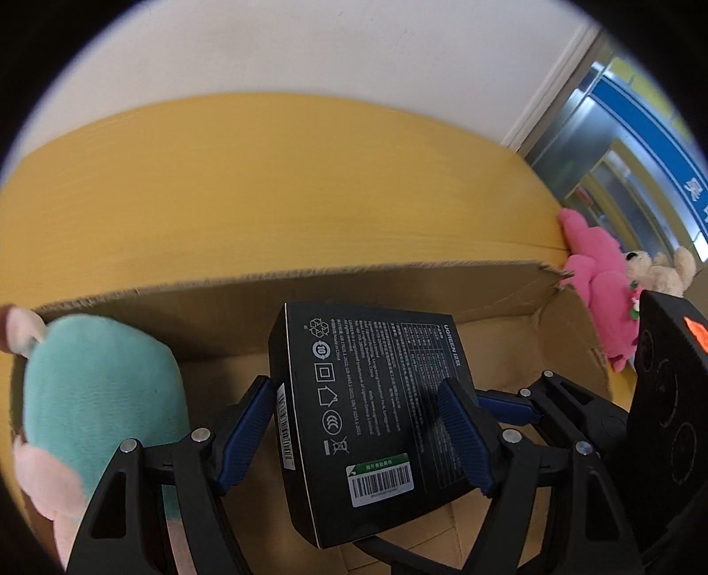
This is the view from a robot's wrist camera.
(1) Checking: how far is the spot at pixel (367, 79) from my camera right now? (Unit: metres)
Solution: 0.410 metres.
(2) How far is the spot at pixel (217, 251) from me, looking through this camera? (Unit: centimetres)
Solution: 20.6 centimetres.
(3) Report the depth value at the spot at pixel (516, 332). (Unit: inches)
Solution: 9.9 inches.
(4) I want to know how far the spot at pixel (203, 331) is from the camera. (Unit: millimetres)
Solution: 135 millimetres.
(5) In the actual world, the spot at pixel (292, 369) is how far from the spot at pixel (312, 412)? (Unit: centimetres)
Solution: 1.7 centimetres.
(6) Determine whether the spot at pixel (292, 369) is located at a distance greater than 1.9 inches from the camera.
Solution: Yes.
